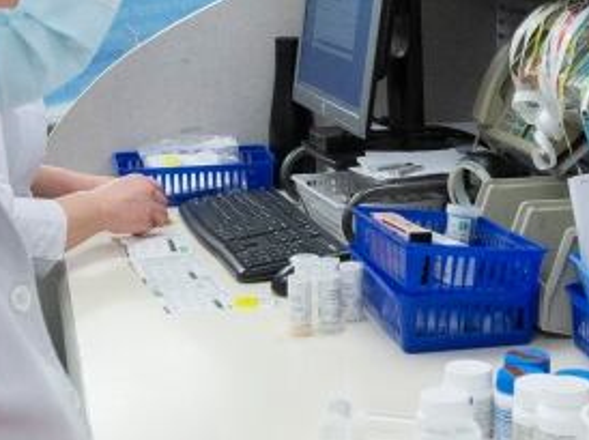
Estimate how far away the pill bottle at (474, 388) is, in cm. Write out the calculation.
Edge pixels: (486, 361), (484, 439)
Actual span ≈ 9.5 cm
Span in the image = √((486 − 484)² + (439 − 361)²) = 78 px
Focal length ≈ 1170 px
Distance = focal length × actual span ÷ span in the image = 1170 × 9.5 ÷ 78 = 142.5 cm
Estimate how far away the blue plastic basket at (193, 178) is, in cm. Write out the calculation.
Edge pixels: (116, 173), (274, 165)
Actual span ≈ 36.2 cm
Span in the image = √((274 − 116)² + (173 − 165)²) = 158 px
Distance = focal length × actual span ÷ span in the image = 1170 × 36.2 ÷ 158 = 268.1 cm
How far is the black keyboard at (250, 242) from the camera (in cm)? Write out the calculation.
Edge pixels: (177, 208), (342, 249)
Actual span ≈ 32.6 cm
Span in the image = √((342 − 177)² + (249 − 208)²) = 170 px
Distance = focal length × actual span ÷ span in the image = 1170 × 32.6 ÷ 170 = 224.4 cm
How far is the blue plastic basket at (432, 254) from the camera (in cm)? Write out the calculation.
Edge pixels: (352, 247), (544, 255)
Actual span ≈ 28.4 cm
Span in the image = √((544 − 352)² + (255 − 247)²) = 192 px
Distance = focal length × actual span ÷ span in the image = 1170 × 28.4 ÷ 192 = 173.1 cm
